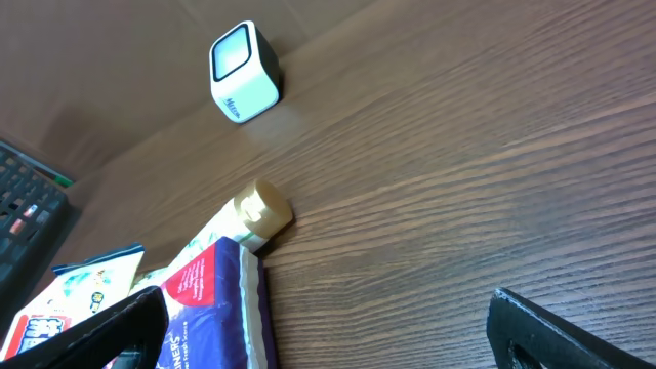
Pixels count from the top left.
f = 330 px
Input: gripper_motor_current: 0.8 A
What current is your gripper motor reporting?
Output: My gripper motor is reporting a current of 0.8 A.
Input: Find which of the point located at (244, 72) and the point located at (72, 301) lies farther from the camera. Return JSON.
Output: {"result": "point located at (244, 72)"}
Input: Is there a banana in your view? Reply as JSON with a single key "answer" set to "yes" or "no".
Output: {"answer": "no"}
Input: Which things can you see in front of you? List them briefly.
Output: I can see a small white device with a dark back, a tube with a gold cap, a purple and red package, a colourful packet, part of a black basket and two black gripper fingers on a wood-grain surface.
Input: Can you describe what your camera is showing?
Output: My wrist or gripper camera is looking at a brown wood-grain surface with a few packaged items and a black basket on the left, and a small white device further back.
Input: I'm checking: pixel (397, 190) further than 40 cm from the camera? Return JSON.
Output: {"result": false}
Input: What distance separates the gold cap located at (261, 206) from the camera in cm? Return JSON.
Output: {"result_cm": 26.9}
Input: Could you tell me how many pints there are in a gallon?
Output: There are 8 pints in a gallon.
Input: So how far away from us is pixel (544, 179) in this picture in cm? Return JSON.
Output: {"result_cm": 19.6}
